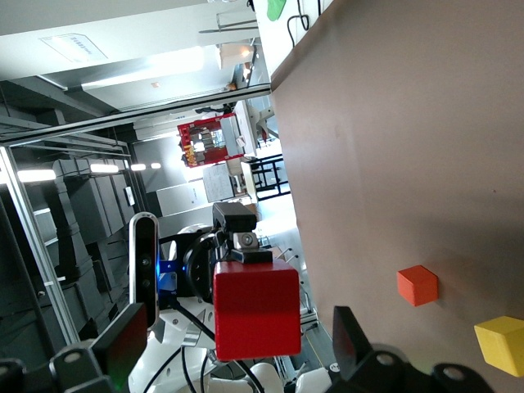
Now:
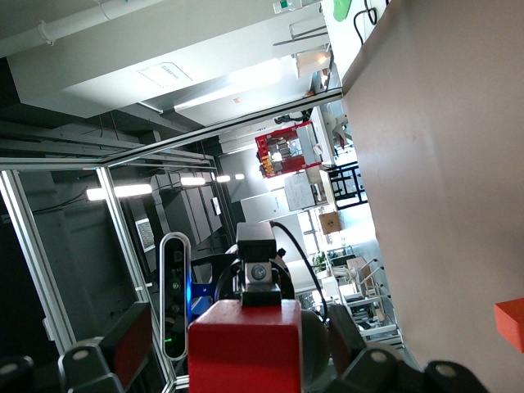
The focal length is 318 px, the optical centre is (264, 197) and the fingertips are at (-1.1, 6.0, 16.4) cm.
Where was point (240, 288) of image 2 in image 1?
[229, 254]
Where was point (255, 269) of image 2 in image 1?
[244, 237]
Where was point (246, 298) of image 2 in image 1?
[246, 257]
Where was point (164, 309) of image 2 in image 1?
[135, 285]
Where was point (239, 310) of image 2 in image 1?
[242, 266]
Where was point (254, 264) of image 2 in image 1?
[242, 233]
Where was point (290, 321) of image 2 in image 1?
[288, 268]
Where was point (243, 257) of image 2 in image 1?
[230, 229]
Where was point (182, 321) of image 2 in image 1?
[152, 294]
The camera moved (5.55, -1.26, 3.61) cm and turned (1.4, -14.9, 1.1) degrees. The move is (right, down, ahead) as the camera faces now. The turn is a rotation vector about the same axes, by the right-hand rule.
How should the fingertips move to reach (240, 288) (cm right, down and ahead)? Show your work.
Match in image 1: (229, 254)
Lens distortion: small
Corrected for the turn = (229, 254) rotated by (-1.4, 14.9, -1.1) degrees = (313, 262)
Parallax in x = 313 - 240 = 73 px
Pixels from centre = 313 - 264 = 49 px
Depth = (focal length * move right - pixels from centre * move ahead) / parallax = (318 * 5.55 - 49 * 3.61) / 73 = (1764.9 - 176.89) / 73 = 1588.01 / 73 = 21.8 cm
Right of the camera = (x - centre x) * depth / focal length = (240 - 264) * 21.8 / 318 = -1.6 cm
Down from the camera = (y - centre y) * depth / focal length = (288 - 197) * 21.8 / 318 = 6.2 cm
From the fingertips = (right, down, depth) - fingertips = (-1.6, 6.2, 21.8) - (-1.1, 6.0, 16.4) = (-0.5, 0.2, 5.4) cm
Would the fingertips close on that exact spot? no
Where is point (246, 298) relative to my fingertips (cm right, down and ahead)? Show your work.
Match in image 1: (246, 257)
Lens distortion: small
Corrected for the turn = (246, 257) rotated by (-1.4, 14.9, -1.1) degrees = (331, 266)
Parallax in x = 331 - 246 = 85 px
Pixels from centre = 331 - 264 = 67 px
Depth = (focal length * move right - pixels from centre * move ahead) / parallax = (318 * 5.55 - 67 * 3.61) / 85 = (1764.9 - 241.87) / 85 = 1523.03 / 85 = 17.9 cm
Right of the camera = (x - centre x) * depth / focal length = (246 - 264) * 17.9 / 318 = -1.0 cm
Down from the camera = (y - centre y) * depth / focal length = (298 - 197) * 17.9 / 318 = 5.7 cm
From the fingertips = (right, down, depth) - fingertips = (-1.0, 5.7, 17.9) - (-1.1, 6.0, 16.4) = (0.1, -0.3, 1.5) cm
Would the fingertips close on that exact spot? no
